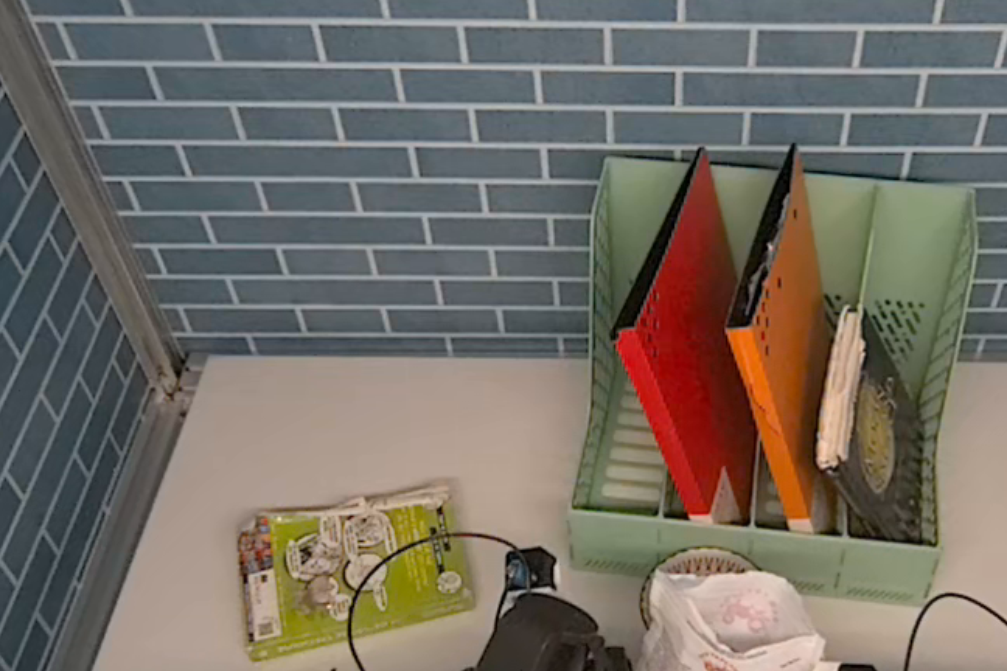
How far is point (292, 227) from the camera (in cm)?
113.4
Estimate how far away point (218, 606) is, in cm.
104.8
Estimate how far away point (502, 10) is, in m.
0.961
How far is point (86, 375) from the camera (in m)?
1.116
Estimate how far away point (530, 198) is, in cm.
110.2
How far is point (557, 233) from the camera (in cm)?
114.2
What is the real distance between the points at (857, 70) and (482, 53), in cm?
32.6
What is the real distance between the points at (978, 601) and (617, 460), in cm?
43.1
